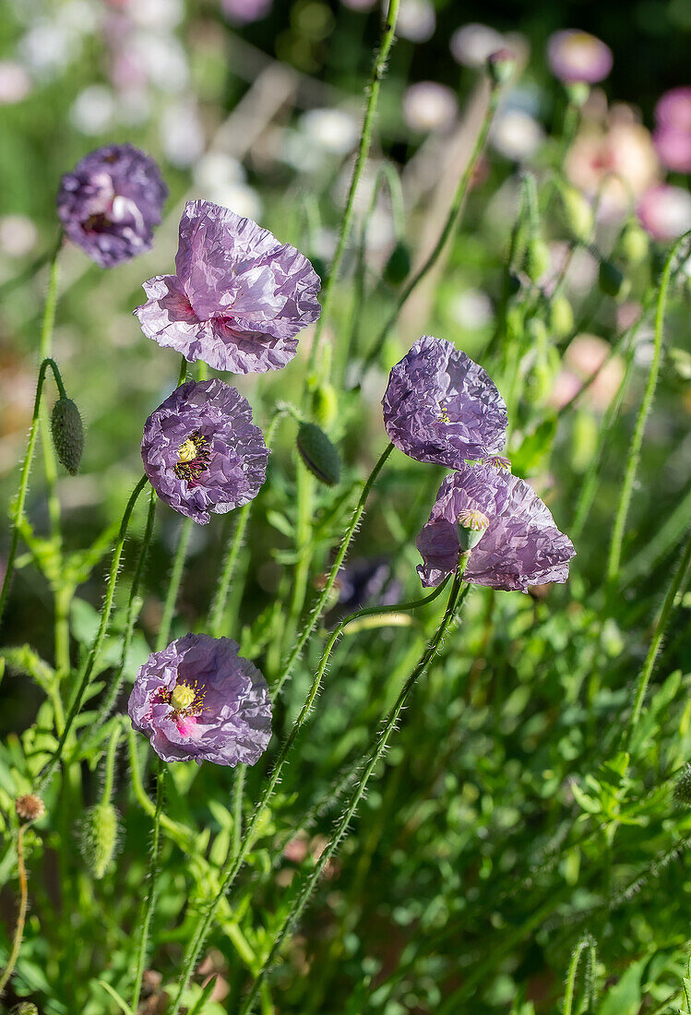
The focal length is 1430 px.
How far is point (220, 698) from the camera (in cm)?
54.1
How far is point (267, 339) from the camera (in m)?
0.534
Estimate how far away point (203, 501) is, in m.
0.523
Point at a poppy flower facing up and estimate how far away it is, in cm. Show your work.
Pixel: (232, 294)
Opposite edges: (150, 278), (313, 323)
Span in pixels = √((313 - 150)² + (323 - 278)²) = 169 px
Real span ≈ 6.2 cm
Depth = focal length × real span / span in pixels = 1430 × 6.2 / 169 = 52.5 cm
